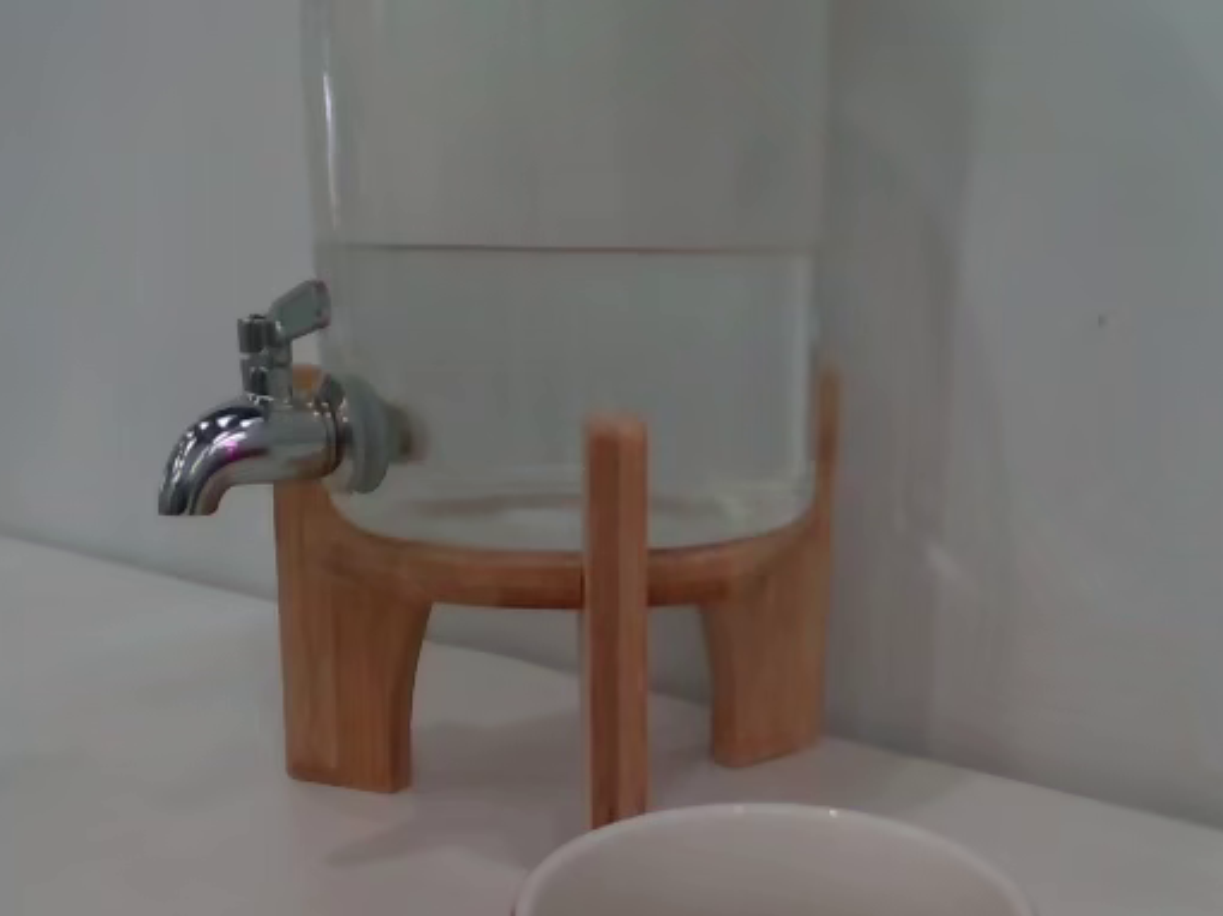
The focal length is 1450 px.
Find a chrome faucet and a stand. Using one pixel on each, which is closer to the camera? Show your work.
Chrome faucet: at (279, 432), depth ~ 39.2 cm
Stand: at (339, 725), depth ~ 49.8 cm
Comparison: 39.2 < 49.8
Closer: chrome faucet
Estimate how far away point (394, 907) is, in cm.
42.0
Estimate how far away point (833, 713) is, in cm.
56.1
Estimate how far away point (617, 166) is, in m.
0.390
